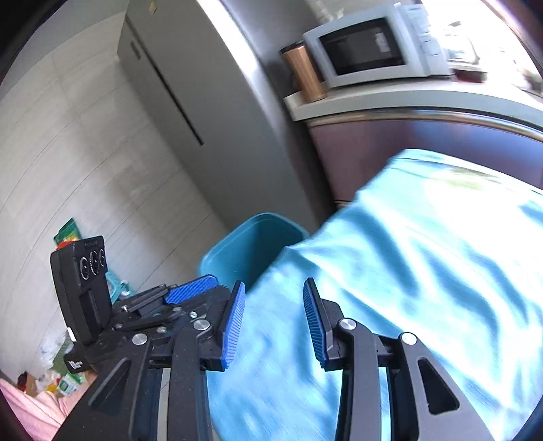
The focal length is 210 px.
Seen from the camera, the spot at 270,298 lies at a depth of 0.208 meters.
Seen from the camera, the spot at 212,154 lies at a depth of 0.896 meters.
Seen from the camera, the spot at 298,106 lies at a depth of 0.557 meters.
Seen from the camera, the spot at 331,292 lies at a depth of 0.179 meters.
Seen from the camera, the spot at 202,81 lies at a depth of 0.559 meters.
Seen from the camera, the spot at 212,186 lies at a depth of 1.170 meters.
